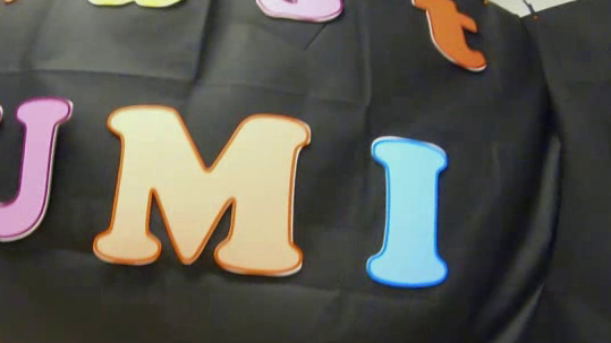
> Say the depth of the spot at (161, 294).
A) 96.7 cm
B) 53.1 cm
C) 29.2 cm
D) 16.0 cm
B
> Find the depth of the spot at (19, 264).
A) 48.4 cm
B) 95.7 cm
A
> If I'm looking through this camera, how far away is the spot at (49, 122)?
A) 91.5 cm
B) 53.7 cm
B
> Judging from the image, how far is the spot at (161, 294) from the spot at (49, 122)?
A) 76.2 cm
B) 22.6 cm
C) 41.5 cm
C
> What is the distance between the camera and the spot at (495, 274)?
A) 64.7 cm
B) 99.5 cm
A
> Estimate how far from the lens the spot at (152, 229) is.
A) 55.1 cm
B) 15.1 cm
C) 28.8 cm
A
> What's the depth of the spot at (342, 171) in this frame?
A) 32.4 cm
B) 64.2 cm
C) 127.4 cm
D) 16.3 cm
B
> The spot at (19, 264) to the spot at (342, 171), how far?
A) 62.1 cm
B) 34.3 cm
A
